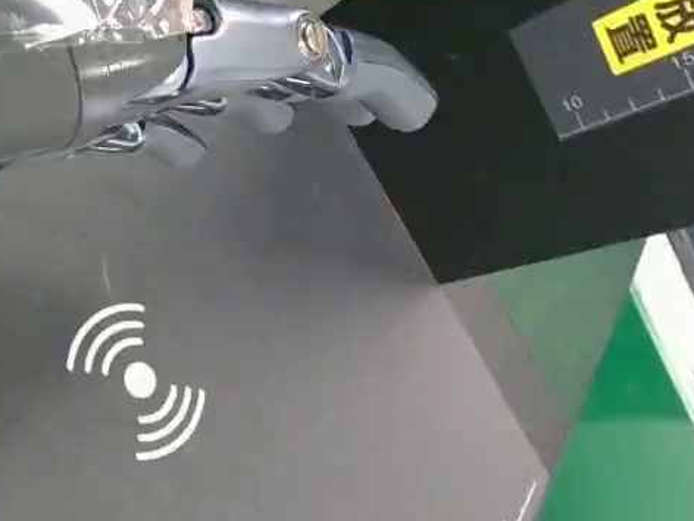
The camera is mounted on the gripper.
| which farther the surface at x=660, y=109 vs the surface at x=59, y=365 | the surface at x=660, y=109 |
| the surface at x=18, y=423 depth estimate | 6.7 in |
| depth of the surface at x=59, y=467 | 7.0 in |
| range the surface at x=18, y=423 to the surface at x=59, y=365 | 0.8 in |
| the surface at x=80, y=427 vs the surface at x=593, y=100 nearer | the surface at x=80, y=427 |
